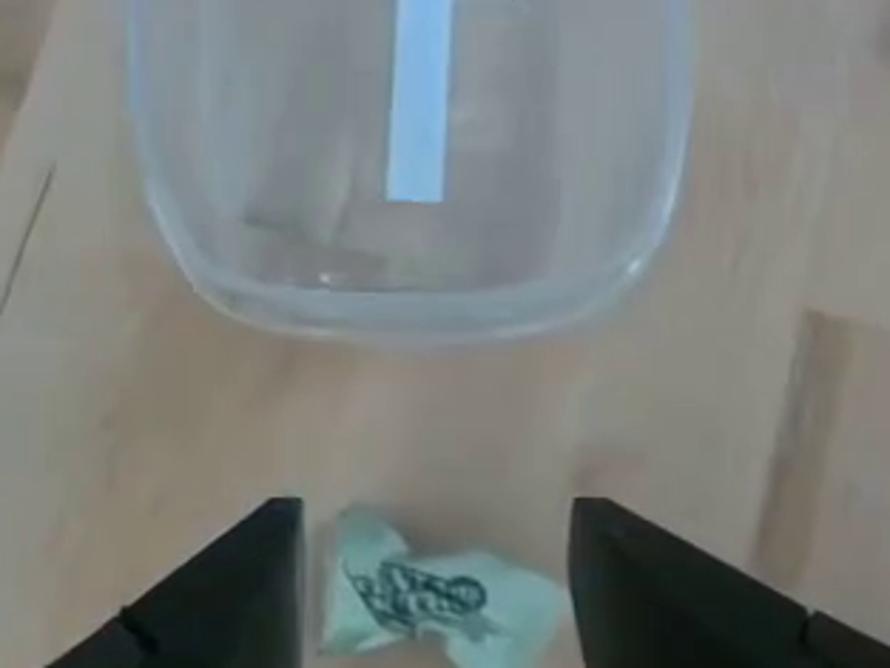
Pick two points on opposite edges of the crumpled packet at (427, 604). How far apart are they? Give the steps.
Physical size ≈ 4.5 cm
Edge pixels: (332, 576), (550, 641)
Size in the image = sqrt((550 - 332)^2 + (641 - 576)^2) = 227 px
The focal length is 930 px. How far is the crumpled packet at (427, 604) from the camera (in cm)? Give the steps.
Distance from the camera = focal length * physical size / size in the image = 930 * 4.5 / 227 = 18.4 cm
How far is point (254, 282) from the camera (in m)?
0.195
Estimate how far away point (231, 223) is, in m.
0.197
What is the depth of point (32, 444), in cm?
19.2
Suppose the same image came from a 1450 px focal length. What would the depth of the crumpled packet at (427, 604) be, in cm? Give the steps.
Distance from the camera = focal length * physical size / size in the image = 1450 * 4.5 / 227 = 28.7 cm
